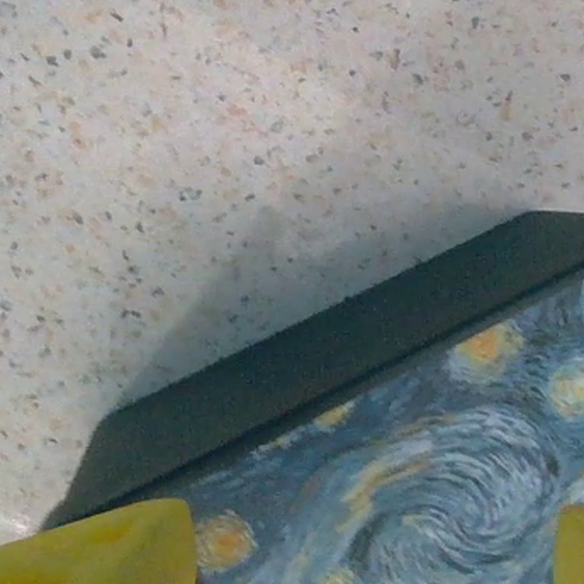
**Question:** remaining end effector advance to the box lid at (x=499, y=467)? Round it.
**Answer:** 5 centimetres

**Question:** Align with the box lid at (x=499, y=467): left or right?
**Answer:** right

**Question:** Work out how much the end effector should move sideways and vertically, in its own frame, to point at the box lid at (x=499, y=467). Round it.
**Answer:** right: 3 centimetres; down: 3 centimetres

